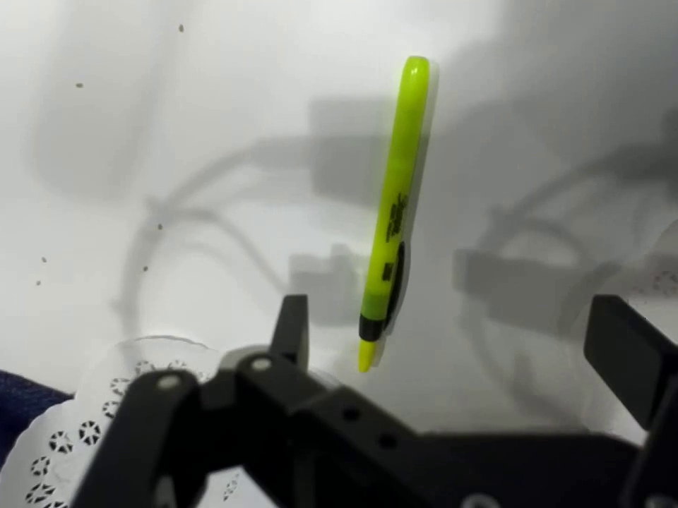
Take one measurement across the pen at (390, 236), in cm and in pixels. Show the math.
True size ~ 15.1 cm
Endpoints: (367, 370), (421, 57)
Apparent size = sqrt((421 - 367)**2 + (370 - 57)**2) = 318 px
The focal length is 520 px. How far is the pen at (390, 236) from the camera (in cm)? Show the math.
Distance from the camera = focal length * true size / apparent size = 520 * 15.1 / 318 = 24.7 cm
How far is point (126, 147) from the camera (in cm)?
23.8
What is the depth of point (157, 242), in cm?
25.5
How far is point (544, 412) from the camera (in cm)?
27.4
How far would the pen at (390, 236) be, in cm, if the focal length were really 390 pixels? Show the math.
Distance from the camera = focal length * true size / apparent size = 390 * 15.1 / 318 = 18.5 cm
